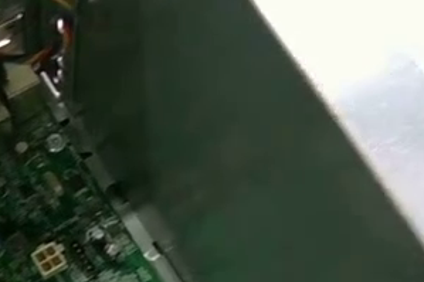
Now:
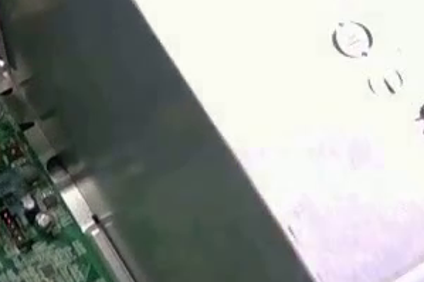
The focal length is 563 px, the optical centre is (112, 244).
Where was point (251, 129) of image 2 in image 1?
[420, 194]
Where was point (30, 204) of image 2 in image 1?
[99, 234]
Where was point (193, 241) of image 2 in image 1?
[309, 280]
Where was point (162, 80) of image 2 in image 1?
[322, 144]
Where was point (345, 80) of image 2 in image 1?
out of view
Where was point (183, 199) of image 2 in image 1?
[310, 244]
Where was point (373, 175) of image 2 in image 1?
out of view
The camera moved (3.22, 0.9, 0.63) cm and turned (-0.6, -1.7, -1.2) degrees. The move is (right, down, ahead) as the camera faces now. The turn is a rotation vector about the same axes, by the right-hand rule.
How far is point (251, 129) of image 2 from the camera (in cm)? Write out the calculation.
In image 1: (420, 194)
Lens distortion: small
Without the rotation = (420, 194) rotated by (0.6, 1.7, 1.2) degrees = (443, 194)
Shift in x = 443 - 251 = 192 px
Pixels from centre = 443 - 112 = 331 px
Depth = (focal length * move right - pixels from centre * move ahead) / shift = (563 * 3.22 - 331 * 0.63) / 192 = (1812.86 - 208.53) / 192 = 1604.33 / 192 = 8.4 cm
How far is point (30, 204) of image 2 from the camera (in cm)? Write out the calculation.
In image 1: (99, 234)
Lens distortion: small
Without the rotation = (99, 234) rotated by (0.6, 1.7, 1.2) degrees = (116, 228)
Shift in x = 116 - 30 = 86 px
Pixels from centre = 116 - 112 = 4 px
Depth = (focal length * move right - pixels from centre * move ahead) / shift = (563 * 3.22 - 4 * 0.63) / 86 = (1812.86 - 2.52) / 86 = 1810.34 / 86 = 21.1 cm
